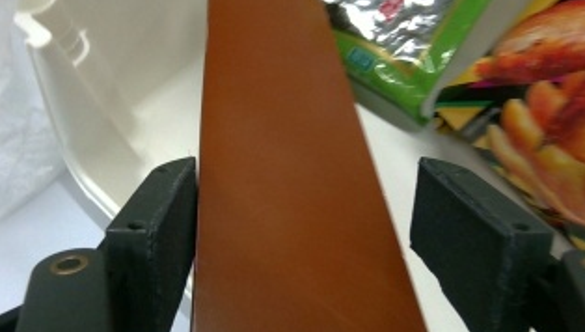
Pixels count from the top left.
* **the brown box seen at column 287, row 217 z distance from camera (cm):** 9
* **Euclidean distance the spot at column 349, row 263 to the spot at column 569, row 99 (cm):** 10
* **the spot at column 557, row 110 distance to camera (cm):** 14
* **the spot at column 470, row 191 range from camera (cm):** 8
